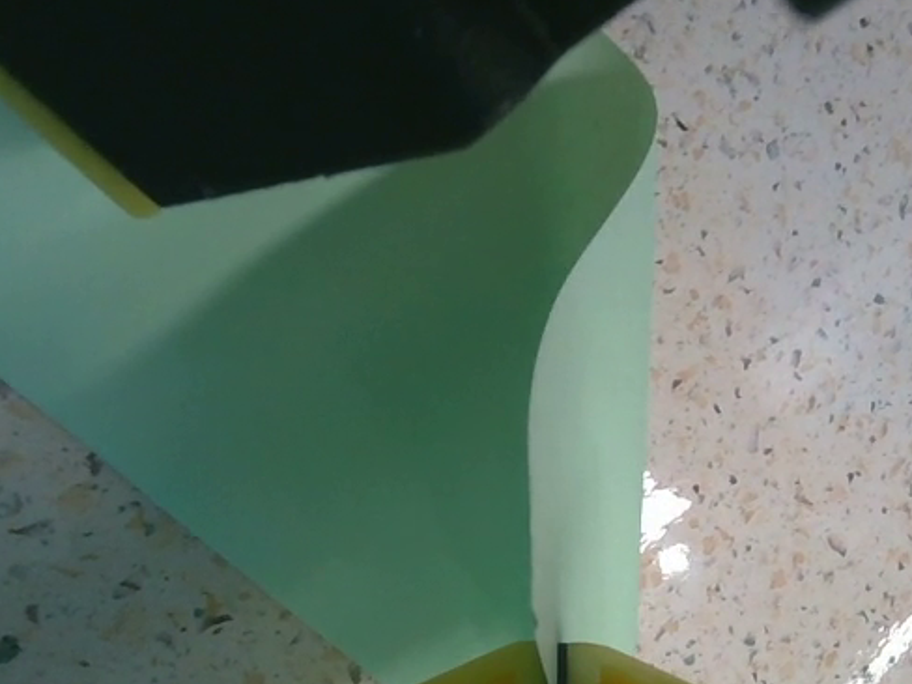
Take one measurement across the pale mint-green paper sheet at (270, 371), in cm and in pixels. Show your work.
True size ~ 9.3 cm
Edges: (12, 383), (645, 356)
Size in pixels = sqrt((645 - 12)**2 + (383 - 356)**2) = 634 px
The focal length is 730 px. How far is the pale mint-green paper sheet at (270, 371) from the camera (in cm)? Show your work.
Distance from the camera = focal length * true size / size in pixels = 730 * 9.3 / 634 = 10.7 cm
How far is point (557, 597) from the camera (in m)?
0.125
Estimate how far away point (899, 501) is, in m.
0.158
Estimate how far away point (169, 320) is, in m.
0.098
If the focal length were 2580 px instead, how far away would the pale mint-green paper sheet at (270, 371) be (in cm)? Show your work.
Distance from the camera = focal length * true size / size in pixels = 2580 * 9.3 / 634 = 37.8 cm
